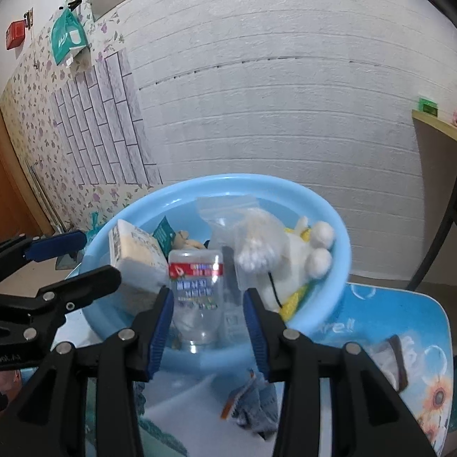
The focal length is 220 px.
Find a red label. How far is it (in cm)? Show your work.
Pixel: (178, 270)
Edge pixels: (168, 271), (222, 271)
Size in pixels = 222 - 168 = 54 px
Actual size ≈ 3.9 cm
Depth = focal length * actual size / size in pixels = 220 * 3.9 / 54 = 15.9 cm
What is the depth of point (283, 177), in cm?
63.8
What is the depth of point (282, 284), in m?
0.17
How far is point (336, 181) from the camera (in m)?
0.56
